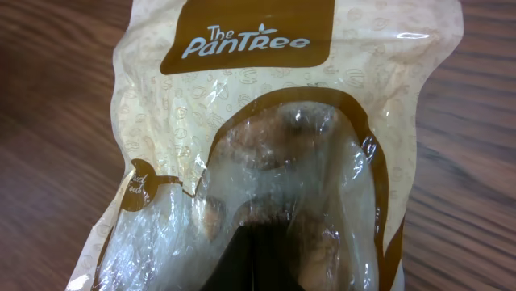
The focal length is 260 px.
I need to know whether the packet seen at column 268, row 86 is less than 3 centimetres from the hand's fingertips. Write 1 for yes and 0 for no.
0
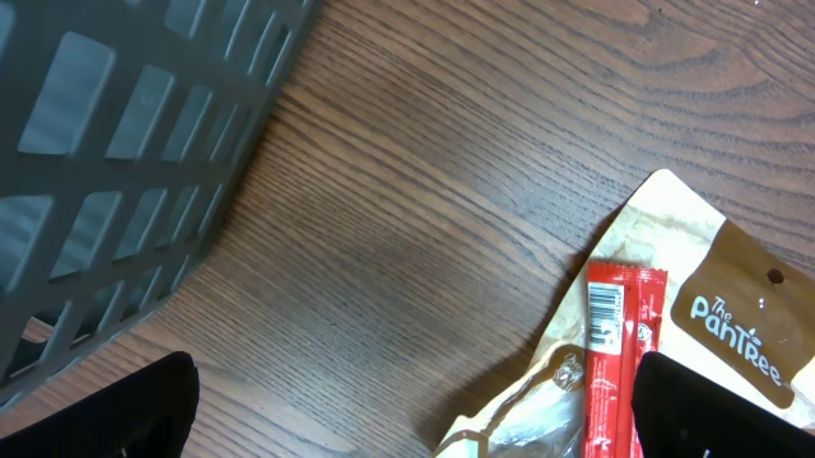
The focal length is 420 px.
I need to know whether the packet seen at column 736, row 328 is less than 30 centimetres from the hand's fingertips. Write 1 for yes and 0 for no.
1
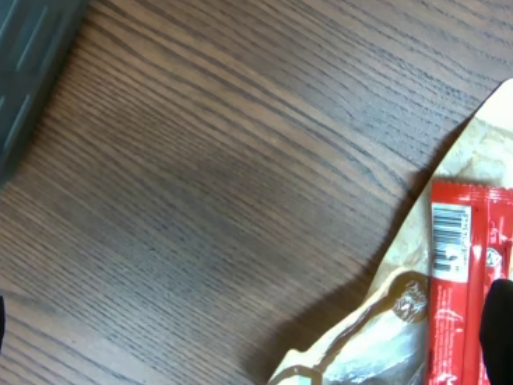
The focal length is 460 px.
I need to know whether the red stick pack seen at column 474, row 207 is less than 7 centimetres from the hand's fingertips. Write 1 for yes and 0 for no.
0
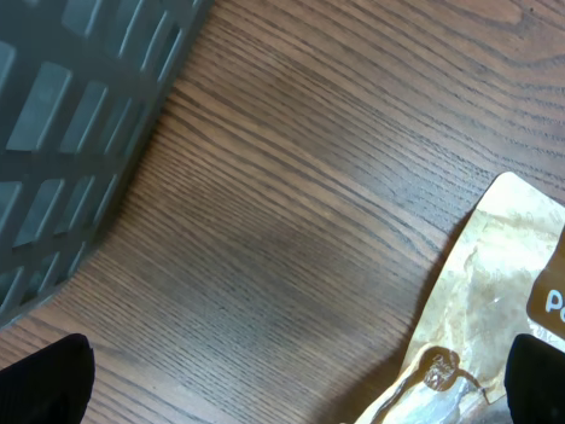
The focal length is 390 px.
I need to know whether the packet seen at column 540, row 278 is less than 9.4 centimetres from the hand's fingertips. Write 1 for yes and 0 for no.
0
